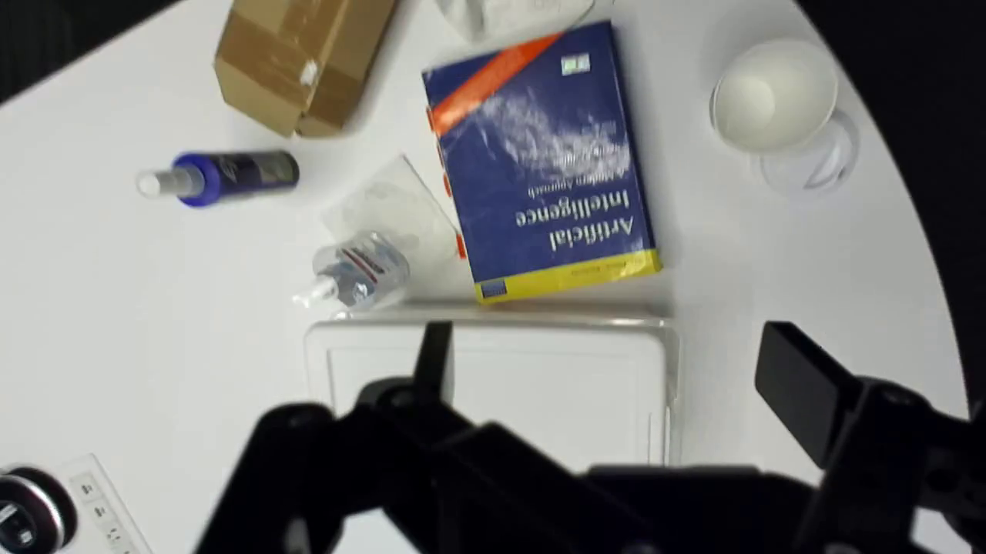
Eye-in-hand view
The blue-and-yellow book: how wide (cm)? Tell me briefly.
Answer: Looks like 18 cm.
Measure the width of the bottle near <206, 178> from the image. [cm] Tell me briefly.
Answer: About 4 cm.
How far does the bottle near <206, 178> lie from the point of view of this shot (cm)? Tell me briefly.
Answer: The camera is 50 cm from the bottle near <206, 178>.
